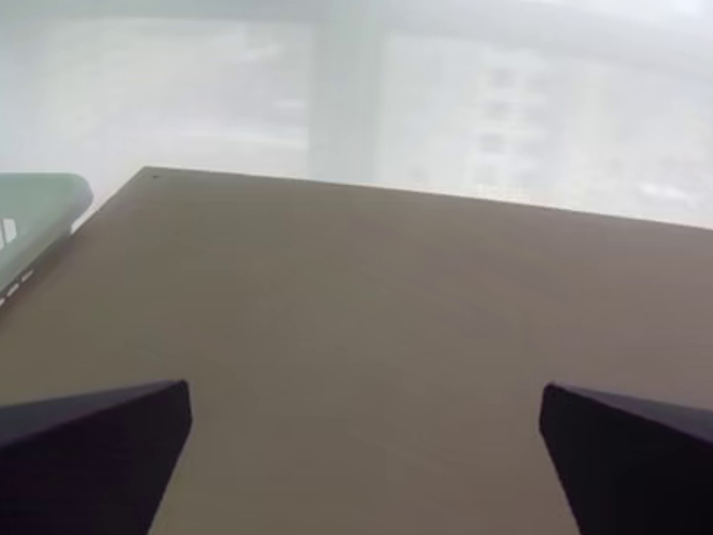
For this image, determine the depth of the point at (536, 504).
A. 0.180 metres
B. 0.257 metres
B

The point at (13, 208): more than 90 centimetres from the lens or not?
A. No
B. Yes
A

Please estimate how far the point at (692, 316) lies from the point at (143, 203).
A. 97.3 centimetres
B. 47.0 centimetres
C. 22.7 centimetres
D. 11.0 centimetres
B

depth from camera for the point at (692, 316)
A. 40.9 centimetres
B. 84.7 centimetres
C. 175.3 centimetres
A

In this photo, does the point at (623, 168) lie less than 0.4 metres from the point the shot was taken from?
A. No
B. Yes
A

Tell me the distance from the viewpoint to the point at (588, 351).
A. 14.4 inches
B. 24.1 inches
A

